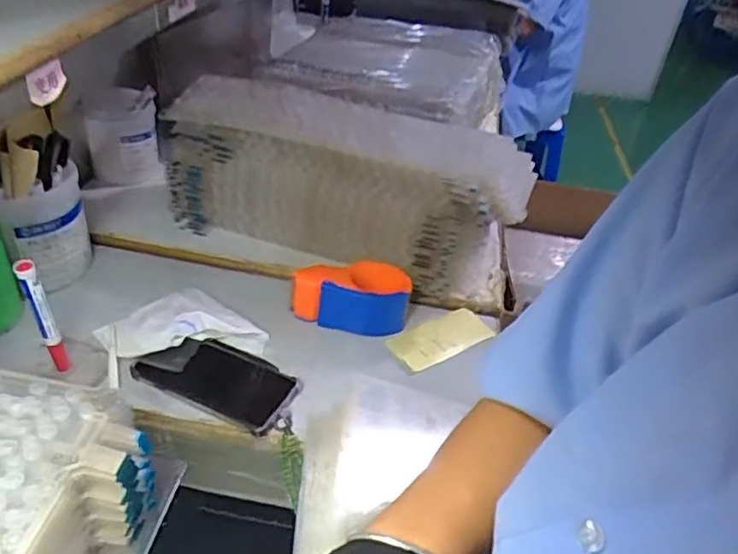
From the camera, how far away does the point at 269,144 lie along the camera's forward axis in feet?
2.617

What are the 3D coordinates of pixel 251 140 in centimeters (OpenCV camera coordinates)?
(-15.1, -17.5, 80.2)

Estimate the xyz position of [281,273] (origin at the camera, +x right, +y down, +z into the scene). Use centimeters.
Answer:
(-11.8, -0.5, 83.9)

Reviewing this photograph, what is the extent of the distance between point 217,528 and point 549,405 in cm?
33.9

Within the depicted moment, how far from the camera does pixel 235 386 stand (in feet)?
2.209

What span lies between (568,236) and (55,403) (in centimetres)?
139.7

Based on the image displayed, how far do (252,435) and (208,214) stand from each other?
366 mm

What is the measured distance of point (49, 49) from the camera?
0.400 meters

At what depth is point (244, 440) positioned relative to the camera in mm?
622

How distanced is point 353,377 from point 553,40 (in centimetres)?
169.6

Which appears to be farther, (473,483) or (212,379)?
(212,379)

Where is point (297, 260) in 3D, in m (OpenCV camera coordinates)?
(-0.099, -0.023, 0.864)

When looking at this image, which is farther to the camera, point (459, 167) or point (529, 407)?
point (459, 167)

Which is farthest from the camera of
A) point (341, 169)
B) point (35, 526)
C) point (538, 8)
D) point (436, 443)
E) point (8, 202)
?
point (538, 8)

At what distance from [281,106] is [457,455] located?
56.2 centimetres

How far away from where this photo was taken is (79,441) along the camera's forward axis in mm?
464

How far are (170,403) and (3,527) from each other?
246mm

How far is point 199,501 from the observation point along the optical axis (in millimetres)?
558

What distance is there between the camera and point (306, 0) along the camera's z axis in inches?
68.58

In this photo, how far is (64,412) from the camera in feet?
1.578

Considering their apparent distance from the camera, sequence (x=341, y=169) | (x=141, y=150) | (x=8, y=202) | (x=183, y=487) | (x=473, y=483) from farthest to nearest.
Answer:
(x=141, y=150), (x=341, y=169), (x=8, y=202), (x=183, y=487), (x=473, y=483)

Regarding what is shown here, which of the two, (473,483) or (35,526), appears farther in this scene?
(35,526)

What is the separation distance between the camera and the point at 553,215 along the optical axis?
5.370 feet
